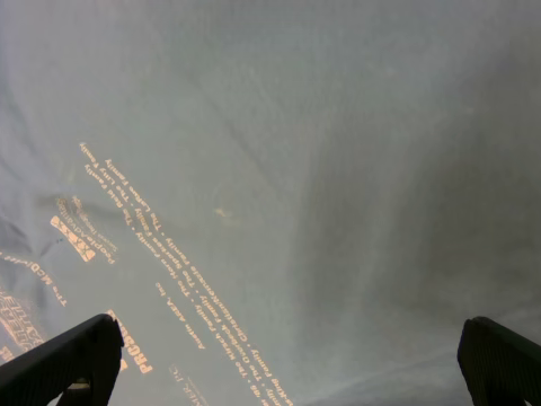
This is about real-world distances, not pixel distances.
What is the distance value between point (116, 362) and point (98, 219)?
0.631ft

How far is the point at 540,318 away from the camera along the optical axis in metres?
0.167

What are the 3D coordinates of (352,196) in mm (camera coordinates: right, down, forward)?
(43, -3, 190)

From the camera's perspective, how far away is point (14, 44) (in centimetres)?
26.0

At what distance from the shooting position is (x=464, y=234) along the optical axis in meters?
0.172

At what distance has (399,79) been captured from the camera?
16.8cm

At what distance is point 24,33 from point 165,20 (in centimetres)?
11.6

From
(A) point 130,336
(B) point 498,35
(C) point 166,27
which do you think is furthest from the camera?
(A) point 130,336

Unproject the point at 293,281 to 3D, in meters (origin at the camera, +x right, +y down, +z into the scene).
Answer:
(0.014, 0.046, 0.216)

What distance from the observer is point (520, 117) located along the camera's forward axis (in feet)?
0.499

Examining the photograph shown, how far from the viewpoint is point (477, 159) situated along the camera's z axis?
0.163m

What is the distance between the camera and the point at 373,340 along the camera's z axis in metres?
0.205

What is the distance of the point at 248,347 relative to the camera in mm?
242

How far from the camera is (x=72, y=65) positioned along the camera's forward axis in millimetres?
244

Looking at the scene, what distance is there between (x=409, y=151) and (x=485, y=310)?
8.8 centimetres

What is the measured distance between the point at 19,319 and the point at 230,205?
25.4 centimetres

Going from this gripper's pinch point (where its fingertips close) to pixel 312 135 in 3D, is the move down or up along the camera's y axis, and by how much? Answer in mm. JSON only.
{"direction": "up", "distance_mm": 70}

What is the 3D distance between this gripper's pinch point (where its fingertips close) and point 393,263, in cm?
11.2

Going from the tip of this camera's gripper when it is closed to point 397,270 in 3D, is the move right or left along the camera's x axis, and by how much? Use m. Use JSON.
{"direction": "right", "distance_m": 0.062}

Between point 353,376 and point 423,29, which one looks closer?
point 423,29

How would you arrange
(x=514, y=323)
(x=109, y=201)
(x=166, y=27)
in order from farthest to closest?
(x=109, y=201), (x=166, y=27), (x=514, y=323)

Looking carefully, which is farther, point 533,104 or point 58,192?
point 58,192

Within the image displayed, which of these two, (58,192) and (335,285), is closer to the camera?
(335,285)

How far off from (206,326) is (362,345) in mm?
105

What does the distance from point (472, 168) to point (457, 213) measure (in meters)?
0.023

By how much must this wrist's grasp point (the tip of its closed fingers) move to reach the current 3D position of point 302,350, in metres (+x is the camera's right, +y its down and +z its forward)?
(0.015, 0.056, 0.131)

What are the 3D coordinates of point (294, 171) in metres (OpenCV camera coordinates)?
(0.013, -0.017, 0.200)
